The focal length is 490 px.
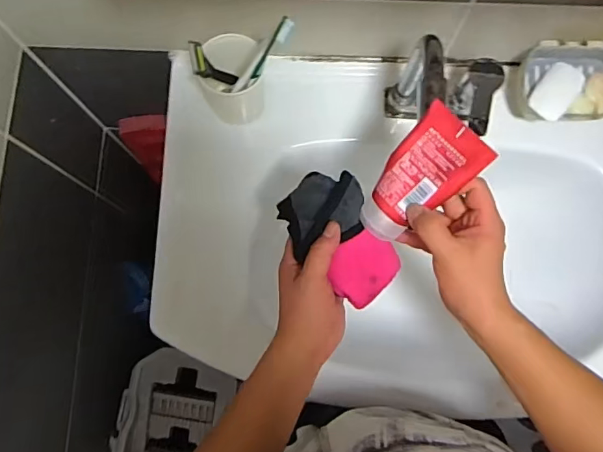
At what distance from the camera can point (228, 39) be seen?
600 mm

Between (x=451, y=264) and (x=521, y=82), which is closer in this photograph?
(x=451, y=264)

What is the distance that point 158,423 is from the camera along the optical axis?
110.0 centimetres

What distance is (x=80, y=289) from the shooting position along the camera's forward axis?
3.175ft

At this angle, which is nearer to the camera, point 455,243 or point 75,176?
point 455,243

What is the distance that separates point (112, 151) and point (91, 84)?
0.660ft

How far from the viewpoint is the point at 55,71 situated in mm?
799

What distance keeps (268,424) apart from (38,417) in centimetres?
62.0

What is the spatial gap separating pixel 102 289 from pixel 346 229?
782 mm

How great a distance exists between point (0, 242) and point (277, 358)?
0.496m

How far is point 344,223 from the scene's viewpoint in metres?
0.472

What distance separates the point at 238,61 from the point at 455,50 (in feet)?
1.049

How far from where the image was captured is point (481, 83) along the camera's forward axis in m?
0.616

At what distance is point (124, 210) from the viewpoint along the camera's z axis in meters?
1.119

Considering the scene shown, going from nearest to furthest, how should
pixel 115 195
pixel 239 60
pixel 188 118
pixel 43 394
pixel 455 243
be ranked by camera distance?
1. pixel 455 243
2. pixel 239 60
3. pixel 188 118
4. pixel 43 394
5. pixel 115 195

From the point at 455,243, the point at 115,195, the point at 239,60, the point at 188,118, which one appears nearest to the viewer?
the point at 455,243

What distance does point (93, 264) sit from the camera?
3.352 ft

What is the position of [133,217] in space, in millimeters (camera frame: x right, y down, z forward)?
(-402, -19, 1161)

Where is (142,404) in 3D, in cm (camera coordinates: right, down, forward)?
(-35.7, 40.2, 109.0)

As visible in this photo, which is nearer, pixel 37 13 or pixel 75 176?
pixel 37 13

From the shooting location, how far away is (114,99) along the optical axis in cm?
93.2

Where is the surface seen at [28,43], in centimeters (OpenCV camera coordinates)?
(-40.7, -27.1, 72.1)

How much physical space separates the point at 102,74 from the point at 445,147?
2.261 feet
